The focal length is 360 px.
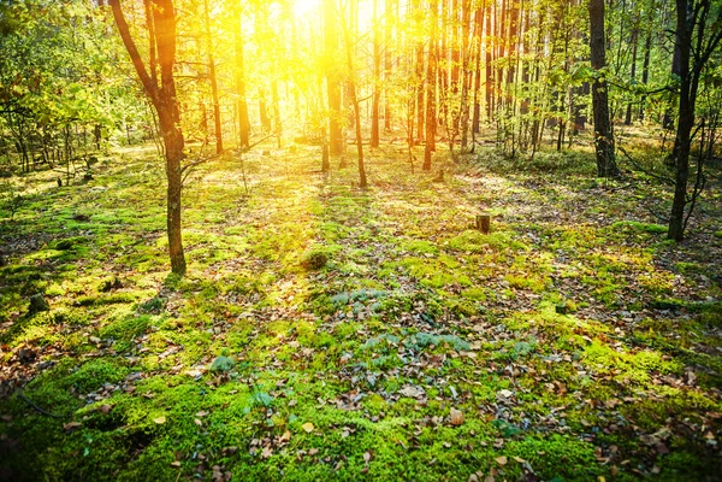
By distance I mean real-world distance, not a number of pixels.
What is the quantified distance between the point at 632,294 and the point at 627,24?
22954mm

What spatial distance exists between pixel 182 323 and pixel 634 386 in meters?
7.24

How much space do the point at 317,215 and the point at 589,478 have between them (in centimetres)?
1066

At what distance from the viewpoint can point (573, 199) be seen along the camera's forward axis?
13.4 m

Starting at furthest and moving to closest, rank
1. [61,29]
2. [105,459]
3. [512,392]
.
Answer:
[61,29] → [512,392] → [105,459]

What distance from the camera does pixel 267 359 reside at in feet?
19.3

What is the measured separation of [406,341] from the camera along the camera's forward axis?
20.1 feet

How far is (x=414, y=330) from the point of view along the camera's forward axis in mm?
6402

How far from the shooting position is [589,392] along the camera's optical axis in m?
4.81

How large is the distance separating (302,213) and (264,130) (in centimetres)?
2496

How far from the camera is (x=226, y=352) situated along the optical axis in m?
6.05

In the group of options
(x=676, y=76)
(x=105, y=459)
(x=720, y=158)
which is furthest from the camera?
(x=720, y=158)

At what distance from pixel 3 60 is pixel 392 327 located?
19103 millimetres

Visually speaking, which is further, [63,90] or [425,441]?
[63,90]

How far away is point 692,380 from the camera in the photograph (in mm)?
4758

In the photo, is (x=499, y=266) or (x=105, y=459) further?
(x=499, y=266)

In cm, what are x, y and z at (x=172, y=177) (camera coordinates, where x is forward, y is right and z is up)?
(744, -386, 129)

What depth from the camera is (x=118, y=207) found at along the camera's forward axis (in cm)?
1399

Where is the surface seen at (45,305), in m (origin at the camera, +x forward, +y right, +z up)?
(6.84, -5.95, -1.21)

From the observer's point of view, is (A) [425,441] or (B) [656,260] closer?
(A) [425,441]

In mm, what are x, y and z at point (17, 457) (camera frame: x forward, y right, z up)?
(3797, -3591, -2258)

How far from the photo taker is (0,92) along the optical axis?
23.9ft

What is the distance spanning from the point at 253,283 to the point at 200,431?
4.29 m
